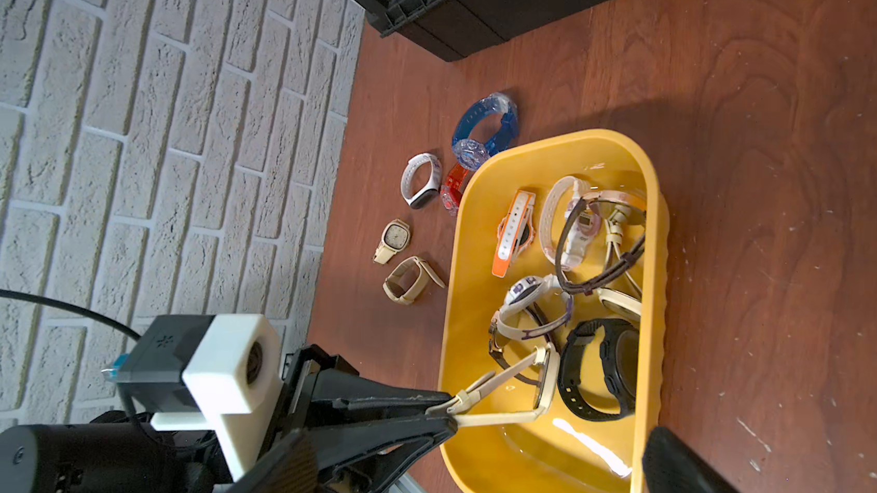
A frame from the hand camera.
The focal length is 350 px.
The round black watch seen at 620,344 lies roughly 6.2 inches from the fingertips.
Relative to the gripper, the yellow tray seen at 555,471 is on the right.
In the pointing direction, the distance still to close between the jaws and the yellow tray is 4.3 inches.
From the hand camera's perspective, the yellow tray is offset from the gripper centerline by 6.9 inches down.
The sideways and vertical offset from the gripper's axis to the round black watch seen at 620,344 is 3.4 inches right and 2.4 inches down.
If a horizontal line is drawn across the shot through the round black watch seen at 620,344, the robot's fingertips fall below it.
